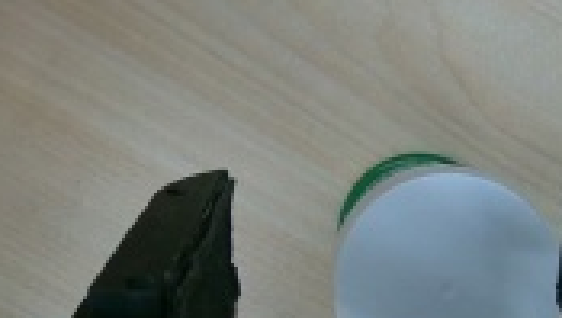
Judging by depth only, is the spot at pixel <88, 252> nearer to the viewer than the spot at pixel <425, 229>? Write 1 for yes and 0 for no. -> 0
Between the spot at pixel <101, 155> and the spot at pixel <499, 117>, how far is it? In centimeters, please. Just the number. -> 9.9
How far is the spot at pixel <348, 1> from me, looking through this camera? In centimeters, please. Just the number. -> 17.0
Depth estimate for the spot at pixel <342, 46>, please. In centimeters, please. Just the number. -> 17.1
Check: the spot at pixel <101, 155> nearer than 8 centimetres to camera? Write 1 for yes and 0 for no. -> 0
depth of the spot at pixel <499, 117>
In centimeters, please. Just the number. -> 16.8
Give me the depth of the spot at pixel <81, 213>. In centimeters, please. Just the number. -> 18.0
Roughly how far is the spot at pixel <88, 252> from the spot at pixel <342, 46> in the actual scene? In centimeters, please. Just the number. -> 8.2
